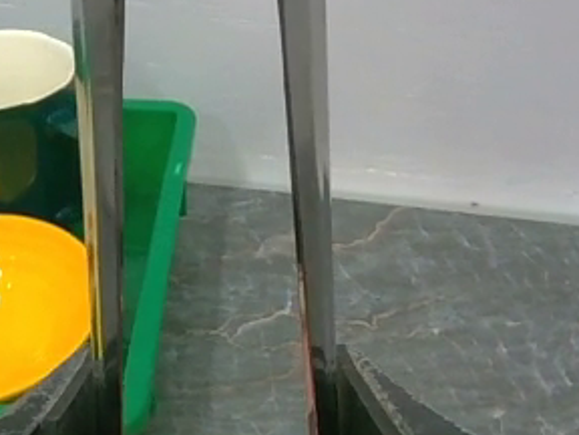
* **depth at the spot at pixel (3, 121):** 37.2 cm.
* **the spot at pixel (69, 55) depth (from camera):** 41.0 cm.
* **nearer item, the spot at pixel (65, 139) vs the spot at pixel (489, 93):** The spot at pixel (65, 139).
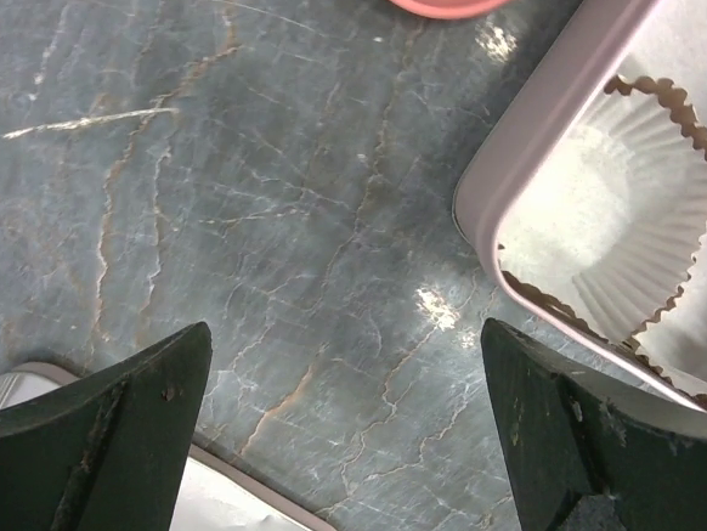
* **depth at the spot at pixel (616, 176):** 16.7 cm.
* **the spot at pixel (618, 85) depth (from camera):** 15.0 cm.
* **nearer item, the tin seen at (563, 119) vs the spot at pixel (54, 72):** The tin seen at (563, 119).
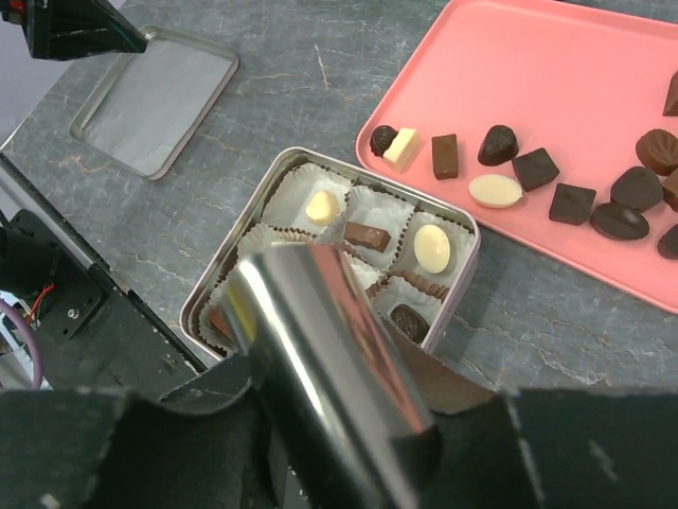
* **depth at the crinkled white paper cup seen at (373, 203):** 35.1 cm.
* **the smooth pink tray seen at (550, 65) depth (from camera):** 36.3 cm.
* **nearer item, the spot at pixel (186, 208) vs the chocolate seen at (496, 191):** The chocolate seen at (496, 191).
